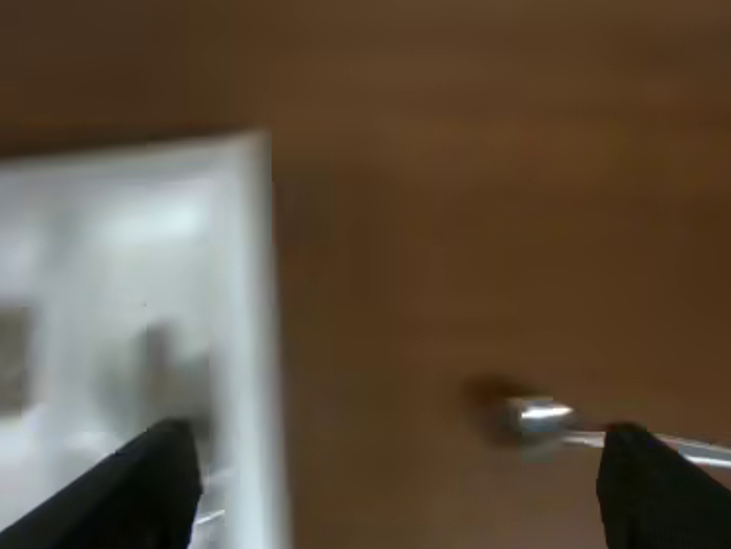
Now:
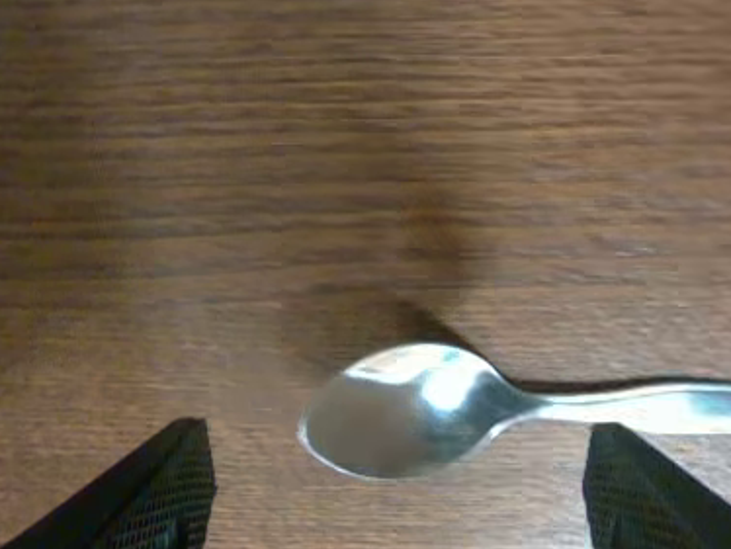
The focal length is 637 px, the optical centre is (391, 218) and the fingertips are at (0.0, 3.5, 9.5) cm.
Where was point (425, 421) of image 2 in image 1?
[521, 428]
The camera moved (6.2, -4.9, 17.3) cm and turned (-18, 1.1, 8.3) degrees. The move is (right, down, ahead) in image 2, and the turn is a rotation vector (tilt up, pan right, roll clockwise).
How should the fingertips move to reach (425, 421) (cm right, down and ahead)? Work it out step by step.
Match in image 1: (521, 428)
Lens distortion: small
Without the rotation = (521, 428) rotated by (18, -1.1, -8.3) degrees = (516, 202)
Disparity in y = 202 - 421 = -219 px
Pixels from centre = 202 - 218 = -16 px
Depth = (focal length · move down - pixels from centre · move ahead) / disparity = (637 · (-4.9) - (-16) · 17.3) / (-219) = (-3121.3 - (-276.8)) / (-219) = -2844.5 / (-219) = 13.0 cm
Right of the camera = (x - centre x) · depth / focal length = (425 - 391) · 13.0 / 637 = 0.7 cm
Down from the camera = (y - centre y) · depth / focal length = (421 - 218) · 13.0 / 637 = 4.1 cm
From the fingertips = (right, down, depth) - fingertips = (0.7, 4.1, 13.0) - (0.0, 3.5, 9.5) = (0.7, 0.6, 3.5) cm
Between the fingers? no
